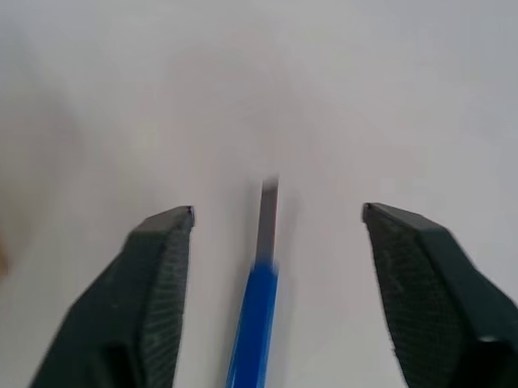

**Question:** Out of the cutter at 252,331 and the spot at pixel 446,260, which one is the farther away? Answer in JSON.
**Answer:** {"value": "cutter at 252,331"}

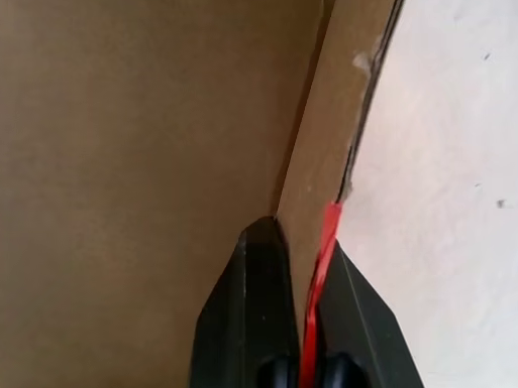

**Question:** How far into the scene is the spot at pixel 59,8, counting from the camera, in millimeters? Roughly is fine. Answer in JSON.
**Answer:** {"value_mm": 106}

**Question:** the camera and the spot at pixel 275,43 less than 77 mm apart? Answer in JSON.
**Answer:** {"value": false}

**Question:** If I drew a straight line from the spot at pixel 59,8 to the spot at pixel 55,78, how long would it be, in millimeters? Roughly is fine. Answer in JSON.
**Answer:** {"value_mm": 19}

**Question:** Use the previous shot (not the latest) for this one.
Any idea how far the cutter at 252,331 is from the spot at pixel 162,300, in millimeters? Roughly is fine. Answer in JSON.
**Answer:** {"value_mm": 95}

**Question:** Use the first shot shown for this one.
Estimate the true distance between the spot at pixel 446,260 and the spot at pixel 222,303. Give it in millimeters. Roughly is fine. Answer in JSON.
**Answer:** {"value_mm": 118}

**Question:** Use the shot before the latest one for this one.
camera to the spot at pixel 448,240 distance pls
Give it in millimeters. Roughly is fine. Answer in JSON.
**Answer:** {"value_mm": 73}

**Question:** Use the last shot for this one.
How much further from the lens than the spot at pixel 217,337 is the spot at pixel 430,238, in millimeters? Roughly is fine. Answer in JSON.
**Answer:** {"value_mm": 72}

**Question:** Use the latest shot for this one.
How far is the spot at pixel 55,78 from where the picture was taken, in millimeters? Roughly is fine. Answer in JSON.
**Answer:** {"value_mm": 110}

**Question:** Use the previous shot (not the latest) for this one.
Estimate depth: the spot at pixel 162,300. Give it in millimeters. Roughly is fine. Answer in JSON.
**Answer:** {"value_mm": 69}

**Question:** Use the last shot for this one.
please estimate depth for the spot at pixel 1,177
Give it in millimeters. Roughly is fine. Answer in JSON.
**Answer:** {"value_mm": 112}

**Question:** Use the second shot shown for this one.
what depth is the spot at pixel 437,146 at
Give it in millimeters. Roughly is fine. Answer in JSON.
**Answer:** {"value_mm": 130}

